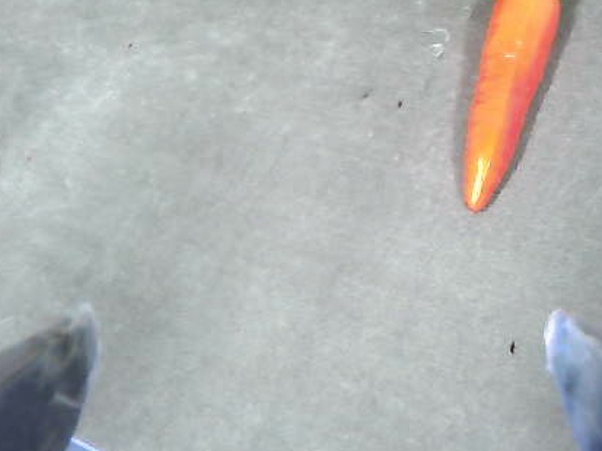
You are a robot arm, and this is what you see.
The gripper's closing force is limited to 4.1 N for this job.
> Which object lies further away from the lens, pixel (139, 282) or pixel (494, 273)? Answer in a sentence.
The more distant is pixel (139, 282).
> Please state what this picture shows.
The picture shows a grey surface with an orange, tapered object resembling a carrot at the upper right and the tips of a gripper at the lower edges.
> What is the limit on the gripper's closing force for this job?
4.1 N
> Is the separation between pixel (232, 294) and the camera under 900 mm?
Yes.
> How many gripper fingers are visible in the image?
Two gripper fingers are visible.
> What's the distance between the carrot @ (509, 89) and pixel (484, 194)? Use millimeters. Tell me briefly.
61 mm
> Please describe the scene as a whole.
A mostly bare, grey surface with a few small dark specks fills the view. A shiny orange object that tapers to a rounded point, resembling a carrot, extends in from the top edge on the right. Two gripper fingers are partly visible at the lower left and lower right.
> What depth would a depth sensor at the camera report for the carrot @ (509, 89)? Use millimeters. Tell me briefly.
Looks like 360 mm.
